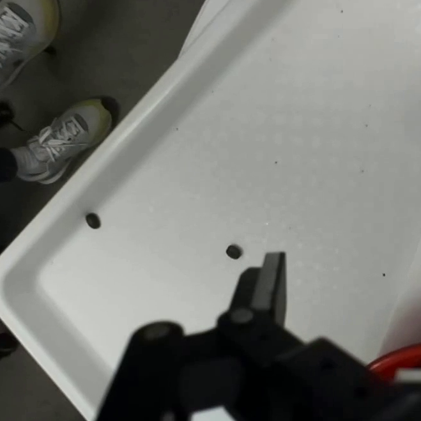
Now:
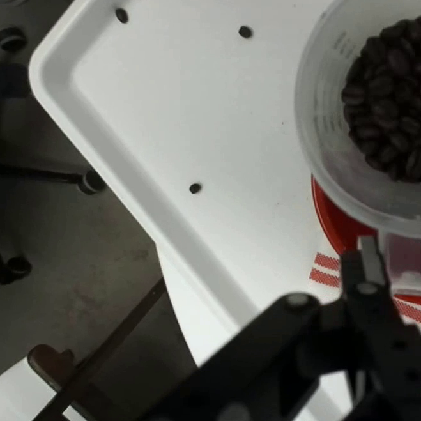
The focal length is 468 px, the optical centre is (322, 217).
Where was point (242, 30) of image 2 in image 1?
[230, 249]
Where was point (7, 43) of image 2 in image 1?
out of view
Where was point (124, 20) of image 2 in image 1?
[96, 225]
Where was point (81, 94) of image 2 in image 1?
[48, 297]
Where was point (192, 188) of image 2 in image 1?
hidden
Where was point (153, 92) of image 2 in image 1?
[129, 301]
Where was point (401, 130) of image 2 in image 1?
moved
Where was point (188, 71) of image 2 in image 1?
[169, 284]
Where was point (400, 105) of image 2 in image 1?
moved
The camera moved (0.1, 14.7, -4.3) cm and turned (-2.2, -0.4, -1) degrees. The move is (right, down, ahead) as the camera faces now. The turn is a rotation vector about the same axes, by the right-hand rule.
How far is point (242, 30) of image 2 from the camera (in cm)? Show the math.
In image 1: (230, 249)
Lens distortion: small
Corrected for the turn = (230, 249) rotated by (2.2, 0.4, 1) degrees = (233, 229)
Parallax in y = 229 - 30 = 199 px
Pixels from centre = 229 - 217 = 12 px
Depth = (focal length * move down - pixels from centre * move ahead) / parallax = (468 * 14.7 - 12 * (-4.3)) / 199 = (6879.6 - (-51.6)) / 199 = 6931.2 / 199 = 34.8 cm
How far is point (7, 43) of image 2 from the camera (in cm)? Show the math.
In image 1: out of view, so can't triangulate
Estimated depth ~ 125.0 cm
